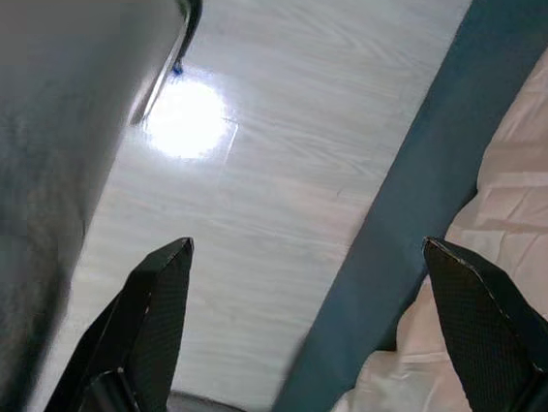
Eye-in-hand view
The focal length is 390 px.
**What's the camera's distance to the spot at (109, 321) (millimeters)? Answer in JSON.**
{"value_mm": 75}

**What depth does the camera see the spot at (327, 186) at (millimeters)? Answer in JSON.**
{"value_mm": 628}

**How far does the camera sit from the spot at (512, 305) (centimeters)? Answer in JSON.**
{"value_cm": 7.9}

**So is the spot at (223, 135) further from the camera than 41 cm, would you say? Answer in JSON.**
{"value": true}

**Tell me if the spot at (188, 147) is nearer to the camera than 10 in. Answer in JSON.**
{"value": false}

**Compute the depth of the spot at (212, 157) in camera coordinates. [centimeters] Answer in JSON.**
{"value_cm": 58.4}

